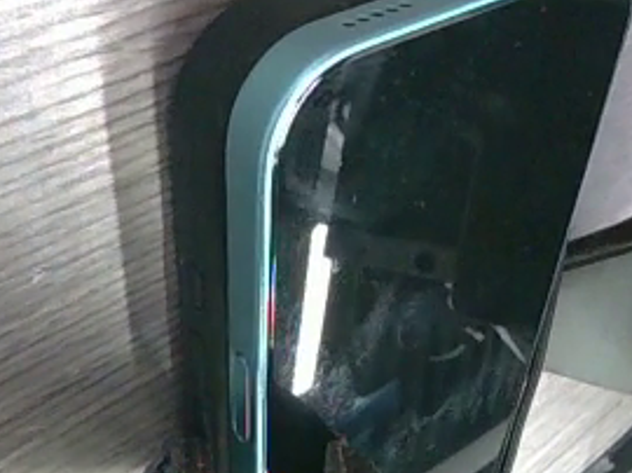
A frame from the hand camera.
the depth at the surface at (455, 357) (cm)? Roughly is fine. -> 16 centimeters
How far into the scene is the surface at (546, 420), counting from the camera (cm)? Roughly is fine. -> 29 centimeters
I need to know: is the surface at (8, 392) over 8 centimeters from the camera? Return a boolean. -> true
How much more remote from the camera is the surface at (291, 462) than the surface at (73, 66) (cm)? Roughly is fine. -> 4 centimeters
